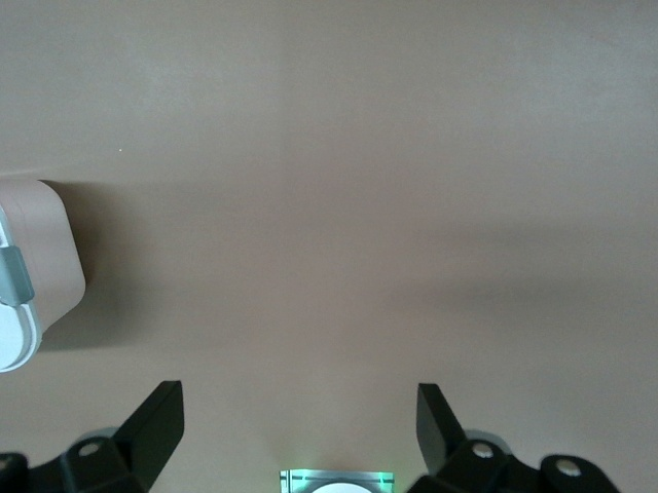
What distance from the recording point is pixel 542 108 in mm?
506

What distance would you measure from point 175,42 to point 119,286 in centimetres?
35.1

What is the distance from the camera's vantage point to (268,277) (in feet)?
1.91

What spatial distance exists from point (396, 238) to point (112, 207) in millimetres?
403

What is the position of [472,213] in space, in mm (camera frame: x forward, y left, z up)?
(546, -194, 48)

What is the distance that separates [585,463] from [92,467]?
12.2cm

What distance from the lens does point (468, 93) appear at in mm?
504

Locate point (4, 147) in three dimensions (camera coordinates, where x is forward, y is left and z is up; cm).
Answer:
(53.8, 44.6, 13.8)

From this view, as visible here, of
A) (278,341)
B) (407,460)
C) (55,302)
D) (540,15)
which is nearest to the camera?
(540,15)

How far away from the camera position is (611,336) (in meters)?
0.59

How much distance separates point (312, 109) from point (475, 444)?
0.47 metres

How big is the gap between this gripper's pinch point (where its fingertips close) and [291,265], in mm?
415

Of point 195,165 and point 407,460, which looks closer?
point 195,165

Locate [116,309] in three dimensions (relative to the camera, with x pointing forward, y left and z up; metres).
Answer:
(0.603, 0.328, -0.094)

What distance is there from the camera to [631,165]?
1.715 ft

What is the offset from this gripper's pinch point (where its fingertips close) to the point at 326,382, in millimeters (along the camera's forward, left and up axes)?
(464, -3, -153)

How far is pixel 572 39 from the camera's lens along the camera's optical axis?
484 millimetres

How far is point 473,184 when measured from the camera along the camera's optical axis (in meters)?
0.54

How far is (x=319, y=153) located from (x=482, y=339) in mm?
367

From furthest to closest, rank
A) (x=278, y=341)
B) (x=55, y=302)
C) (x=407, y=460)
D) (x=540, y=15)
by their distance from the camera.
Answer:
(x=407, y=460), (x=278, y=341), (x=55, y=302), (x=540, y=15)

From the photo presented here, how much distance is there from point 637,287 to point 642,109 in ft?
0.81

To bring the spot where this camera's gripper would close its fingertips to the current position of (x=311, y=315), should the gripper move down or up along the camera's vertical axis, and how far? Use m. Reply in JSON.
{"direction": "down", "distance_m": 0.042}

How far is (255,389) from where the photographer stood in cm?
63.6

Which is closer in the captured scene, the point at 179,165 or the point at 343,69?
the point at 343,69

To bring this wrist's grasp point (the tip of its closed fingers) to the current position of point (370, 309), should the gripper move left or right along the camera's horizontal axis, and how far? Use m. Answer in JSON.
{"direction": "right", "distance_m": 0.069}

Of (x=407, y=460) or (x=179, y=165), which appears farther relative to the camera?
(x=407, y=460)

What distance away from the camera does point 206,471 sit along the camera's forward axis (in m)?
0.69
